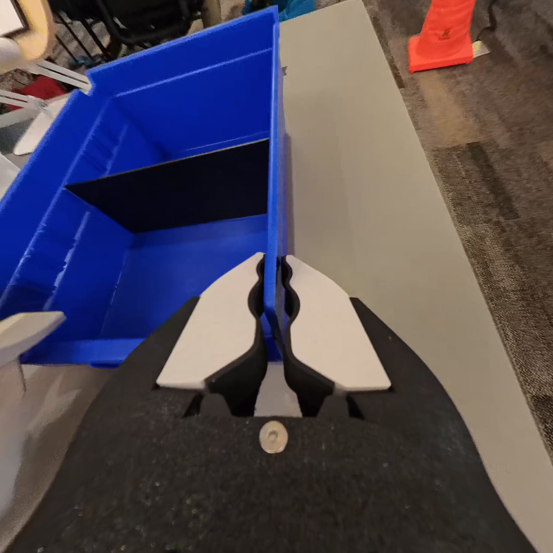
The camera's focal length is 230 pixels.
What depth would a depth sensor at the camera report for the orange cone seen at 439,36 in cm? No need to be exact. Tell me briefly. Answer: The orange cone seen at 439,36 appears at a camera distance of 119cm.
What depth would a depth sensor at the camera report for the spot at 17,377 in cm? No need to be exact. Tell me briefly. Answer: The spot at 17,377 appears at a camera distance of 15cm.
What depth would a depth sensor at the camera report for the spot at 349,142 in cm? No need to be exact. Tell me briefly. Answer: The spot at 349,142 appears at a camera distance of 26cm.
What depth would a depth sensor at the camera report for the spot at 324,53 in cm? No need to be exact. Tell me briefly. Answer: The spot at 324,53 appears at a camera distance of 35cm.
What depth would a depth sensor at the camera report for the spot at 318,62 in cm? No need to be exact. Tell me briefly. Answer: The spot at 318,62 appears at a camera distance of 34cm.
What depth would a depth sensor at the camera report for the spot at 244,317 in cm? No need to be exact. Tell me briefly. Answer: The spot at 244,317 appears at a camera distance of 8cm.
